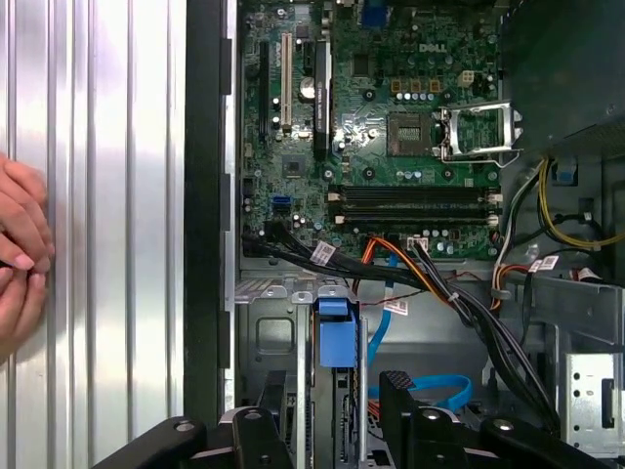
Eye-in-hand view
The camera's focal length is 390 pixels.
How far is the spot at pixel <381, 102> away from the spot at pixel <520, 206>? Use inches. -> 6.5 in.
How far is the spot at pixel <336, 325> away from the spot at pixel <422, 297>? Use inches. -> 7.3 in.
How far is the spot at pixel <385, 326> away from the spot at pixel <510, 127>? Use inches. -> 8.2 in.
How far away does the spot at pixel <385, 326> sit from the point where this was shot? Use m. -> 0.314 m.
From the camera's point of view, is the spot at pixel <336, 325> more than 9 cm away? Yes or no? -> Yes.
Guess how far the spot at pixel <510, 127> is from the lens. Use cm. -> 34.3 cm.
